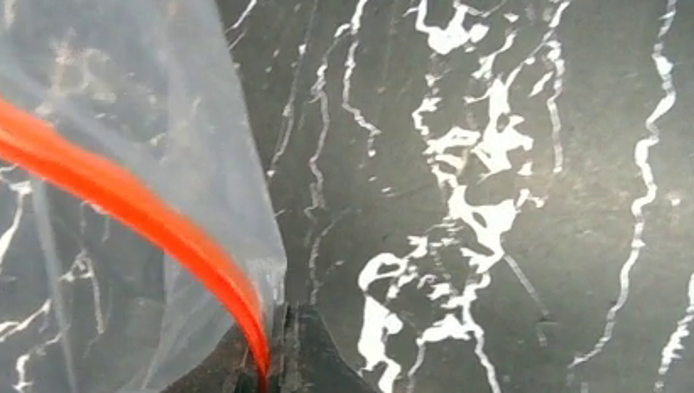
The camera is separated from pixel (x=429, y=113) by 32.8cm.
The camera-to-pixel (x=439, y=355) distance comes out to 31.9cm.
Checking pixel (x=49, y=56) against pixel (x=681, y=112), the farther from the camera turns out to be pixel (x=49, y=56).
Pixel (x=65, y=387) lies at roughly 35.5cm from the camera.
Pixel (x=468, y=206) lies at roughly 32.2cm from the camera.
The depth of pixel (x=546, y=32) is 32.2cm.
